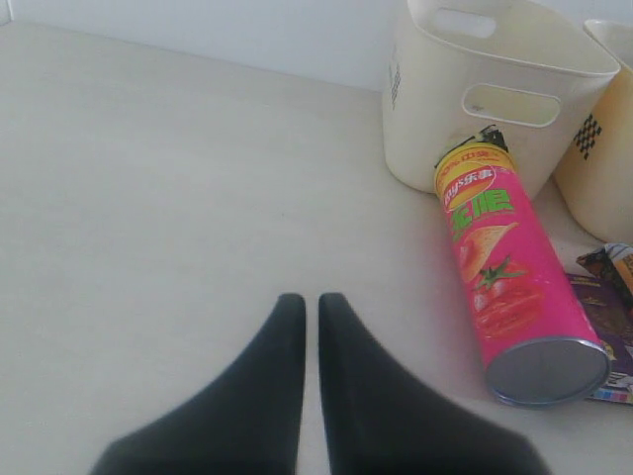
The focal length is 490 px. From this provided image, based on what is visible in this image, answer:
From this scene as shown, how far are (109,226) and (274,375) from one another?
1.088 feet

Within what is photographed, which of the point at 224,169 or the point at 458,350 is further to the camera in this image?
the point at 224,169

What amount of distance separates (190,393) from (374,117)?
0.413m

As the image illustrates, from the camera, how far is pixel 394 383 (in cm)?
7.2

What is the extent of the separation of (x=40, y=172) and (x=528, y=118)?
0.438 m

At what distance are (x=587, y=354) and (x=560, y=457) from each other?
0.065 m

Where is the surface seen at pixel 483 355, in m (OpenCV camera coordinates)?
(0.100, 0.084, 0.292)

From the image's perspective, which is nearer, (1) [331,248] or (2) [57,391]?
(2) [57,391]

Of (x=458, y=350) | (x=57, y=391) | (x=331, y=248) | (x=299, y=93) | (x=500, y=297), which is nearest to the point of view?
(x=57, y=391)

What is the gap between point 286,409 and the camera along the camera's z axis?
0.219 feet

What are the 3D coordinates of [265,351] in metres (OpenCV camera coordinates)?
(-0.008, 0.023, 0.084)

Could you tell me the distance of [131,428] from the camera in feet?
0.844

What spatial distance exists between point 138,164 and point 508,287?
32.3 centimetres

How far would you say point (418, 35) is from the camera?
16.05 inches

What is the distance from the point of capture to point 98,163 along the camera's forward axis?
43.0cm

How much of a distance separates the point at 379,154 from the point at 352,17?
19.7cm

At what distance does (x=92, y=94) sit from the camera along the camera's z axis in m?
0.525

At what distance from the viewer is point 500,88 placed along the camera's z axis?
39.1 cm

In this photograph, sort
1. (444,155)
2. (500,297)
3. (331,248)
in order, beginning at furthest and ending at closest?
(444,155) → (331,248) → (500,297)

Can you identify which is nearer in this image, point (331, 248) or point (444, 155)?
point (331, 248)

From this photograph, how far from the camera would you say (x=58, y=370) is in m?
0.275

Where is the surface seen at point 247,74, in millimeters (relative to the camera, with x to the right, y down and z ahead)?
(-87, -183, 633)

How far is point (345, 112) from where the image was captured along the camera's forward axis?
0.593m
